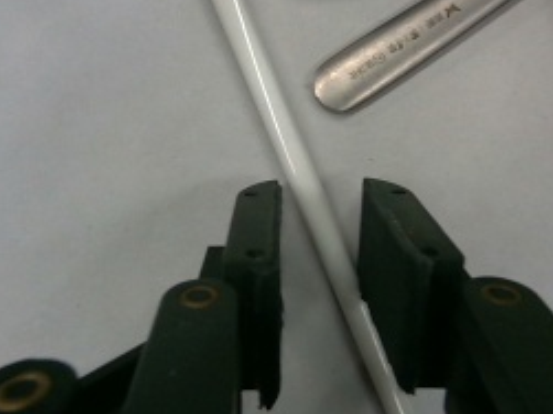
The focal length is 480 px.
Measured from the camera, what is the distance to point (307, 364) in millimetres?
111

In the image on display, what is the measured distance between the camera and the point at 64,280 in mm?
111

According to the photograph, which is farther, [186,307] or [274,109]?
[274,109]

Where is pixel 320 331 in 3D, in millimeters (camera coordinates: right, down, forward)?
(10, 28, 111)

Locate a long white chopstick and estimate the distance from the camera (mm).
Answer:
[256,56], 111 mm

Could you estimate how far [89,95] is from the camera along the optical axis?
111 mm

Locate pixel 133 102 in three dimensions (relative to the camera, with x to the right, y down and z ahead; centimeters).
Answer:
(-3.4, -2.5, 11.1)

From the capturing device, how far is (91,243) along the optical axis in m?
0.111

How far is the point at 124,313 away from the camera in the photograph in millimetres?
111

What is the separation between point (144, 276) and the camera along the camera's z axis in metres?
0.111

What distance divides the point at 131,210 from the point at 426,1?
85 mm

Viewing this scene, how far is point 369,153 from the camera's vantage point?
0.112 metres

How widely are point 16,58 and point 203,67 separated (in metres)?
0.044

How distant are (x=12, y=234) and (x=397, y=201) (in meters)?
0.087

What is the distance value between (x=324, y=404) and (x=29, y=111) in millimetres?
96

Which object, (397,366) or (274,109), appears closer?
(397,366)

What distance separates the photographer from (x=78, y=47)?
0.366ft
